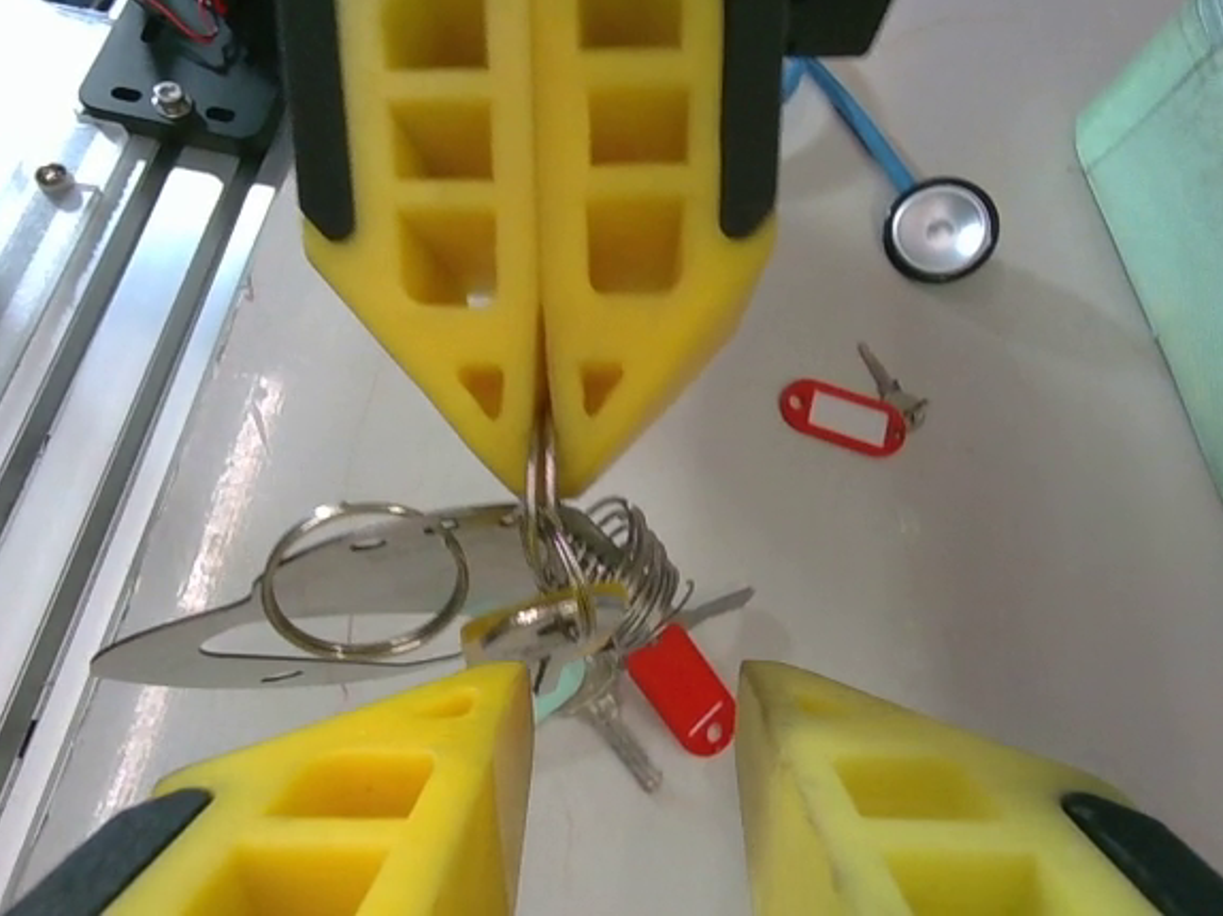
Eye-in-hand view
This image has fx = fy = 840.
(1) Once the picture is given a quarter turn to the left, is the round metal disc positioned lower or higher than the red tag at (687, 693)?
[A] higher
[B] lower
Solution: A
(2) If I poke the round metal disc on its left side, will it slide toward the centre of the photo?
[A] no
[B] yes
Solution: A
